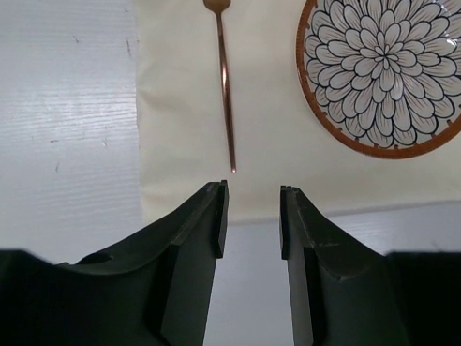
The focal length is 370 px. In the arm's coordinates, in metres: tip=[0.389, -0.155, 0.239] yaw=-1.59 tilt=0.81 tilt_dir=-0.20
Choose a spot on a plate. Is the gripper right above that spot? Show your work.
Plate: at (395, 42)
Going straight down, the gripper lands at: (219, 149)
Offset right in the image ≈ 0.180 m
Offset up in the image ≈ 0.108 m
Image right, in the arm's axes = (cos(yaw), sin(yaw)) = (cos(-1.59), sin(-1.59)) = (-0.019, -1.000)
Image up, in the arm's axes = (-sin(yaw), cos(yaw)) = (1.000, -0.019)
Move = offset right × image right + offset up × image up = 0.180 × (-0.019, -1.000) + 0.108 × (1.000, -0.019) = (0.105, -0.182) m
Target = tip + move = (0.389, -0.155) + (0.105, -0.182) = (0.494, -0.337) m
Length of the move = √(0.105² + (-0.182)²) = 0.210 m
Lined up (within 0.02 m)? 0.210 ≥ 0.02, so no
